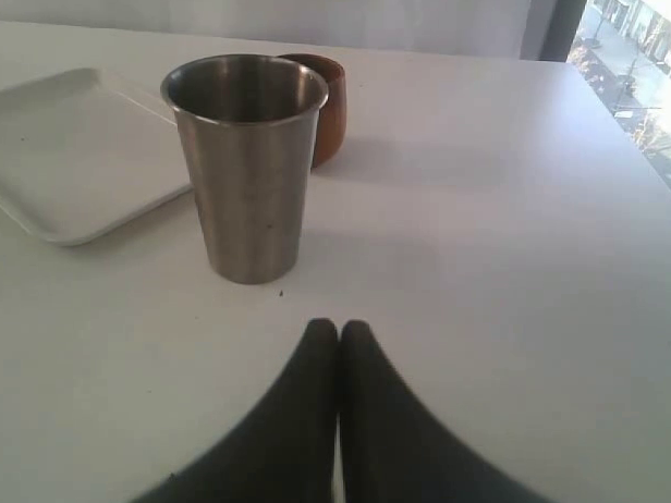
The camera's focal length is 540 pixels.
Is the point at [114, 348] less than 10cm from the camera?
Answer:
No
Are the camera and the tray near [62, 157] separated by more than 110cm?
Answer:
No
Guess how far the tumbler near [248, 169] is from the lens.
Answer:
About 27.4cm
